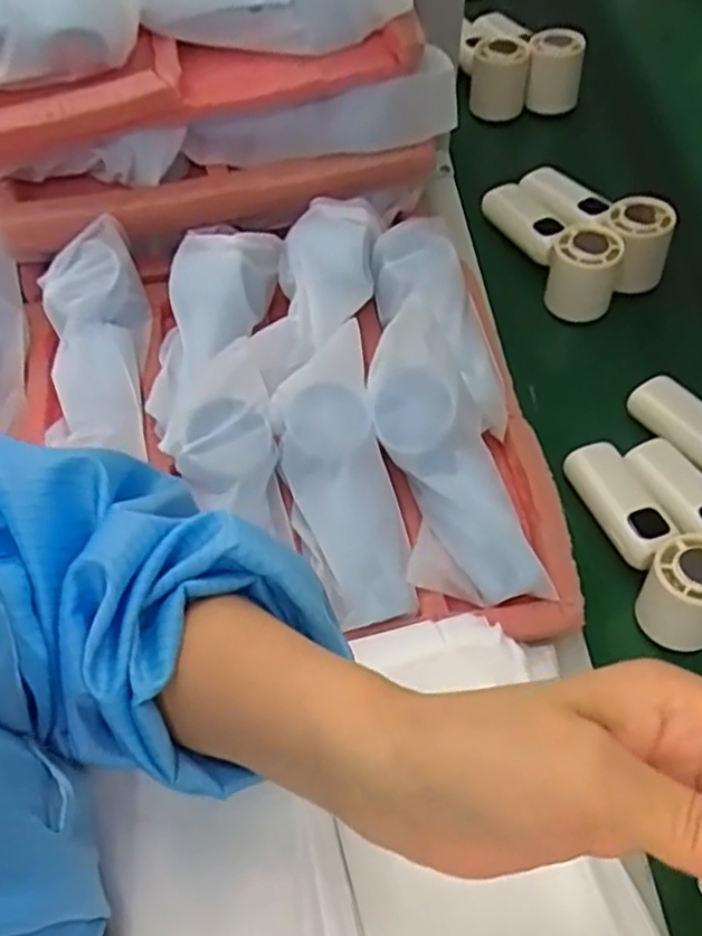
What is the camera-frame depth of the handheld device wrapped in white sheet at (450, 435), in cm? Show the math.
Edges: (409, 299), (535, 597)
True size across the view ~ 20.1 cm
Size in the image = sqrt((535 - 409)**2 + (597 - 299)**2) = 324 px
Focal length ~ 750 px
Depth = focal length * true size / size in the image = 750 * 20.1 / 324 = 46.5 cm
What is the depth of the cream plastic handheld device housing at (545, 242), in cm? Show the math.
Edges: (481, 208), (616, 278)
True size across the view ~ 12.7 cm
Size in the image = sqrt((616 - 481)**2 + (278 - 208)**2) = 152 px
Depth = focal length * true size / size in the image = 750 * 12.7 / 152 = 62.7 cm
